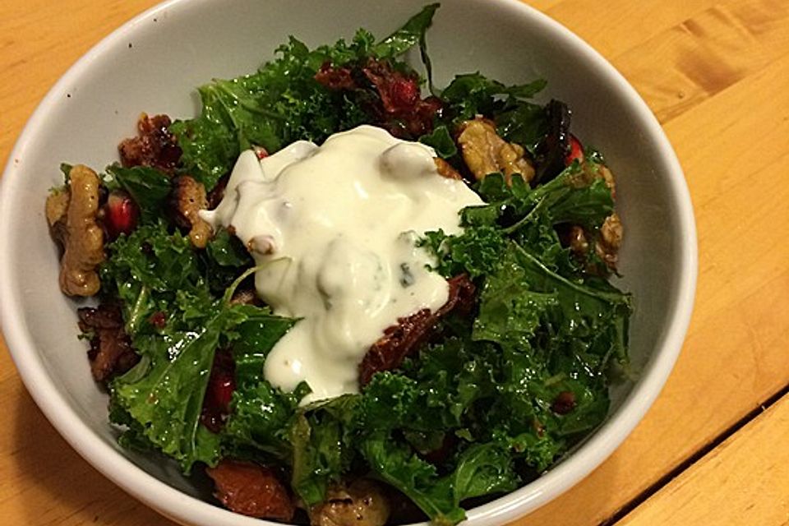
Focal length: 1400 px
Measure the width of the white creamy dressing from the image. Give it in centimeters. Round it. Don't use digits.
six centimetres
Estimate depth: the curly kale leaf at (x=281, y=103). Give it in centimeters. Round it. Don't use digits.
thirty-four centimetres
